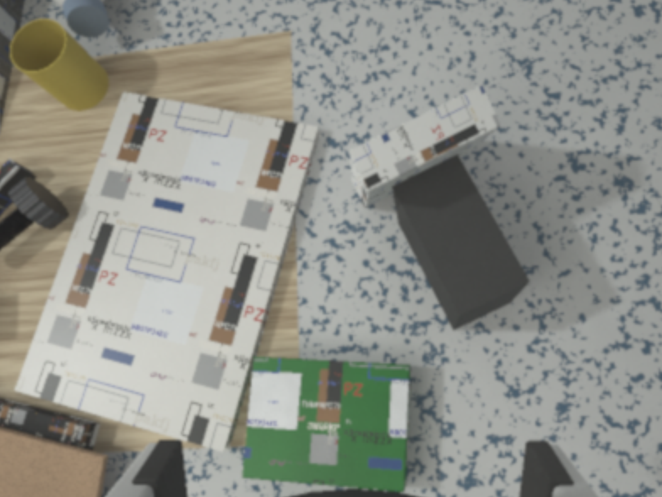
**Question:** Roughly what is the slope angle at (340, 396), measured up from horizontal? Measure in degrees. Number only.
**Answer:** 0

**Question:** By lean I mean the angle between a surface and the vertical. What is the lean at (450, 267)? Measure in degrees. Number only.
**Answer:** 90

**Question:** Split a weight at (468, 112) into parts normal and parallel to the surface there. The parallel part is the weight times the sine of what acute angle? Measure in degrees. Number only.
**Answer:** 18

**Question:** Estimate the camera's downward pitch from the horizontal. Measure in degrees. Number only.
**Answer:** 70

